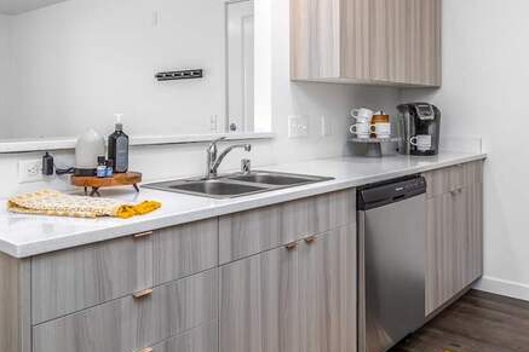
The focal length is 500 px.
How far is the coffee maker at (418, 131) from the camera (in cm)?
322.1
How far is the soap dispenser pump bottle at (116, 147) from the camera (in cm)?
178.2
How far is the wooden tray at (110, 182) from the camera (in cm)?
167.3
